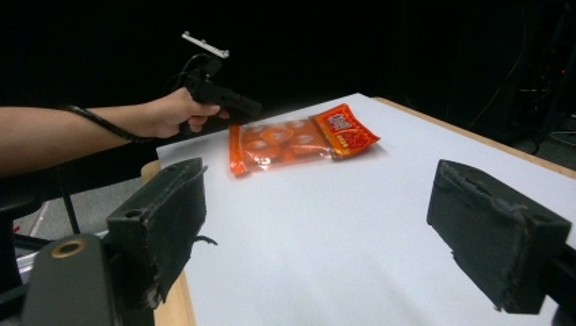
Q1. What distance is there between pixel (379, 94) and the bag at (299, 139)?
A1. 1316 millimetres.

Q2. What distance is there between pixel (199, 222) and pixel (485, 197)?
A2. 79 millimetres.

Q3. What distance is there between pixel (506, 60) and pixel (322, 304)?
A3. 1495 millimetres.

Q4. What distance is there between pixel (408, 280) and pixel (237, 238)?
A4. 197 millimetres.

Q5. Camera distance of pixel (485, 197)?
A5. 73 millimetres.

Q6. How far into the scene is the bag at (299, 139), counting from the camera?
A6. 528 millimetres.

